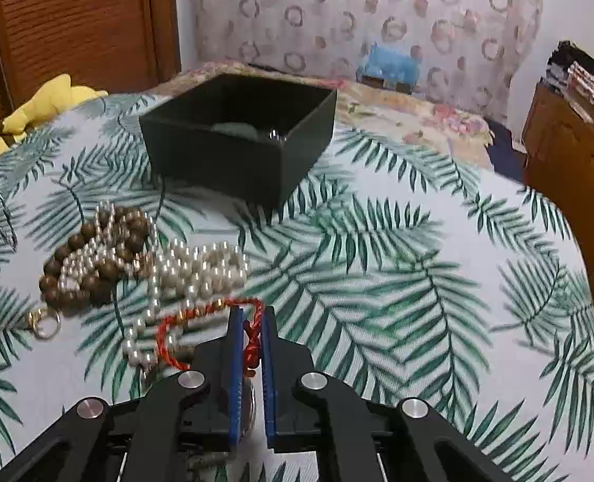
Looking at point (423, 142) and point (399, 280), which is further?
point (423, 142)

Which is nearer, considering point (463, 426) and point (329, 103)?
point (463, 426)

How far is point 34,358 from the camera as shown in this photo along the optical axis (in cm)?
13.5

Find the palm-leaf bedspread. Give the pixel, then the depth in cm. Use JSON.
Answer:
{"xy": [411, 277], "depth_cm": 20.3}

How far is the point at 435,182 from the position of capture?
0.927 feet

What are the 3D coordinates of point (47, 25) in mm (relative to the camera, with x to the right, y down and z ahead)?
(-761, -698, 621)

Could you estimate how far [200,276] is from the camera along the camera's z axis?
0.581ft

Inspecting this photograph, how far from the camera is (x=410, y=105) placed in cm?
121.4

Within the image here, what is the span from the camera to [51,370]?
0.133 m

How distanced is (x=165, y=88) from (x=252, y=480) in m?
1.322

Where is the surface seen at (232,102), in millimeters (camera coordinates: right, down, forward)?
(-66, -149, 320)

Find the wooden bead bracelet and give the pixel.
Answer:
(85,256)

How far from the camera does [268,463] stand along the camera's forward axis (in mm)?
120

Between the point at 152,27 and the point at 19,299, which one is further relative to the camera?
the point at 152,27

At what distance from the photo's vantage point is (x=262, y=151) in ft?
0.669

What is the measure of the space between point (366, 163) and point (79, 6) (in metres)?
1.158

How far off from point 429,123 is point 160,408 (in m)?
1.294

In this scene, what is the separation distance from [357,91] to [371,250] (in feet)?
4.095

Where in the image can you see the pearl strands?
(191, 272)

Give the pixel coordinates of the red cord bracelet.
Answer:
(201, 319)

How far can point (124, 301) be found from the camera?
0.173 m
